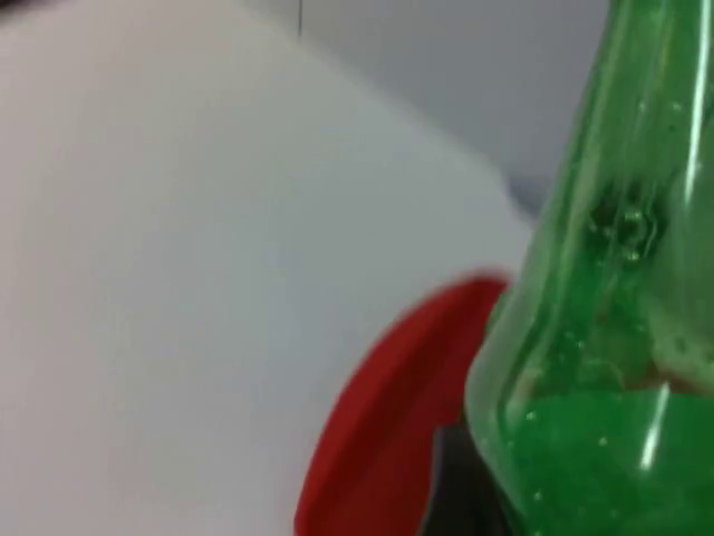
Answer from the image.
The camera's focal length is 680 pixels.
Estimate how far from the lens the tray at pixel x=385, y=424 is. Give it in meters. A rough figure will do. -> approximately 0.45 m
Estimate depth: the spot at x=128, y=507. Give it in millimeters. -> approximately 422 mm
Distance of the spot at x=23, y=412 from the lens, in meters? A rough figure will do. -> approximately 0.46 m
